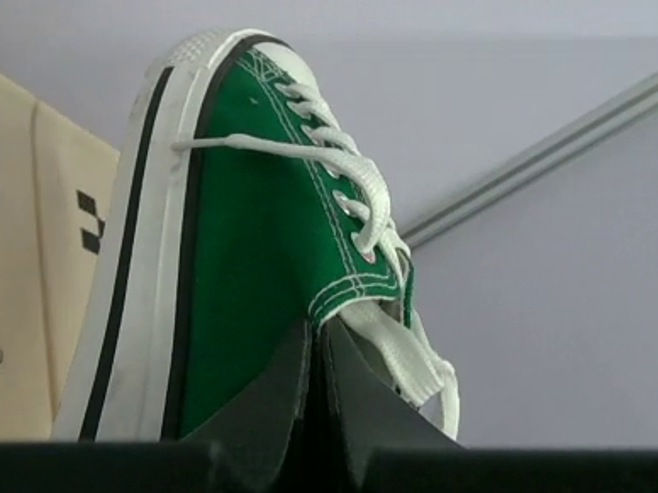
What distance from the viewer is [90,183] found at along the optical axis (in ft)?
1.116

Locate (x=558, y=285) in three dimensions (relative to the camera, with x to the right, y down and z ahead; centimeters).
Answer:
(27.9, 4.7, 80.5)

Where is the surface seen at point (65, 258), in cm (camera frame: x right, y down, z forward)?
(-11.6, 0.5, 29.2)

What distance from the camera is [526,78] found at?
0.694 meters

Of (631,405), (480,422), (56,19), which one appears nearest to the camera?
(56,19)

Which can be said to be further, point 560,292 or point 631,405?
point 560,292

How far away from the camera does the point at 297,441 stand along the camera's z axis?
0.275 ft

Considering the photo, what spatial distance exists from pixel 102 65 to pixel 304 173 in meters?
0.350

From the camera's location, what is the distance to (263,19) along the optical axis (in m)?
0.493

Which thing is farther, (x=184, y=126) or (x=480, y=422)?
(x=480, y=422)

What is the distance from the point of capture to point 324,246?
15.7 centimetres

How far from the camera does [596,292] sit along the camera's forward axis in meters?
0.786

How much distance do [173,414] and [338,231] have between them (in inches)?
2.26

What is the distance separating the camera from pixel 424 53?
0.598 m

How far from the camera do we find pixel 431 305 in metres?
0.862

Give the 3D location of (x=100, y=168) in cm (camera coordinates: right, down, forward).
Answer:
(-12.2, -4.2, 35.6)

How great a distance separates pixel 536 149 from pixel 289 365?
76.9 centimetres

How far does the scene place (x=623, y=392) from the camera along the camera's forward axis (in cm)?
74.4

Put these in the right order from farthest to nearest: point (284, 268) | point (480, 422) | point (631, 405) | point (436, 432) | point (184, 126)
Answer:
point (480, 422), point (631, 405), point (184, 126), point (284, 268), point (436, 432)

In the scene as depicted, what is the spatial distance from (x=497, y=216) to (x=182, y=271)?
749 mm

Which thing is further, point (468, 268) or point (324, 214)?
point (468, 268)

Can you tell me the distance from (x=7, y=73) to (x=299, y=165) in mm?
350

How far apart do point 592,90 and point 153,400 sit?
0.747 m
